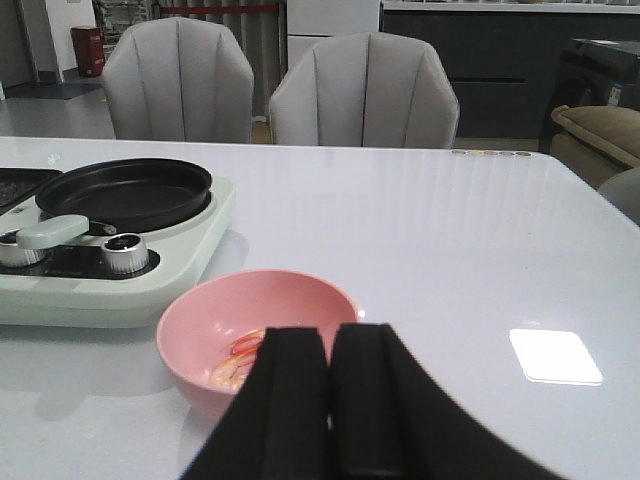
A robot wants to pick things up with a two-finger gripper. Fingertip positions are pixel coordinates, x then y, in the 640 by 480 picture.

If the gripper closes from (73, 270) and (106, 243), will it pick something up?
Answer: No

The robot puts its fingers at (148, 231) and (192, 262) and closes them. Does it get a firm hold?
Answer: No

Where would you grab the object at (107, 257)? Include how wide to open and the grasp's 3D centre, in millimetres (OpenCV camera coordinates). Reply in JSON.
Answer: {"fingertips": [[88, 265], [161, 253]], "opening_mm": 54, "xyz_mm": [-151, 25, 391]}

